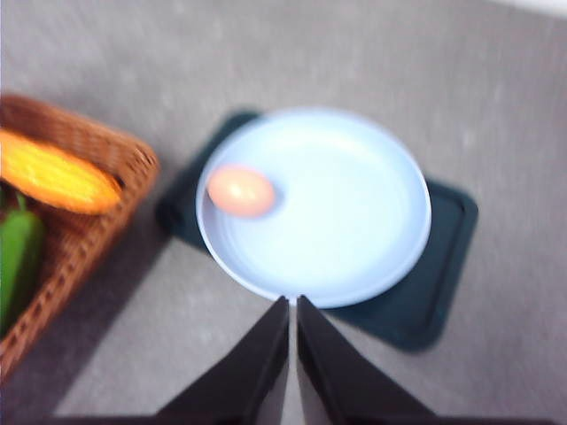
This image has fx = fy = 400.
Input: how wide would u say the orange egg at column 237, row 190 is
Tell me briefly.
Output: 2.3 inches, roughly.
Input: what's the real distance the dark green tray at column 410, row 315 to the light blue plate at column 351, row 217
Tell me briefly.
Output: Looks like 3.8 inches.
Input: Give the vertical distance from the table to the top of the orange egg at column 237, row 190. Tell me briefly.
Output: It reaches 1.8 inches.
